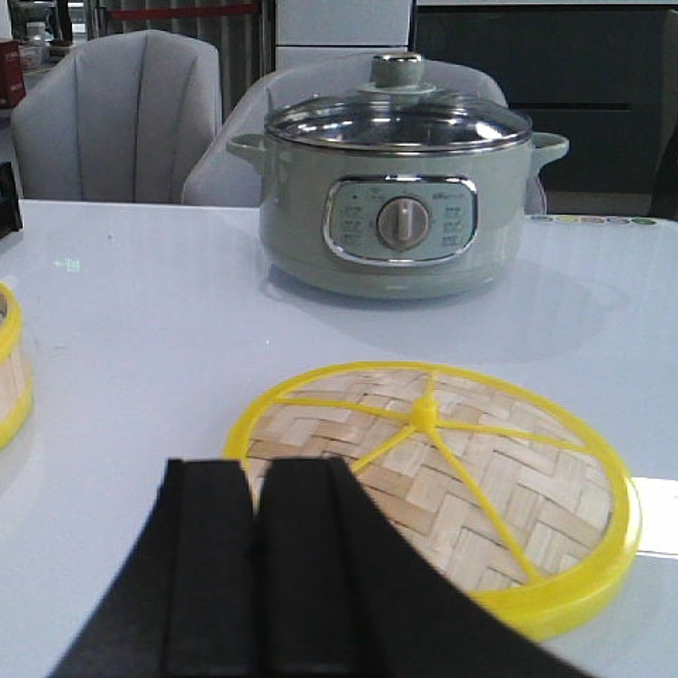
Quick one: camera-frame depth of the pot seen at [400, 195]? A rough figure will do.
54 cm
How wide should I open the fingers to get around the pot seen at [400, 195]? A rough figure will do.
25 cm
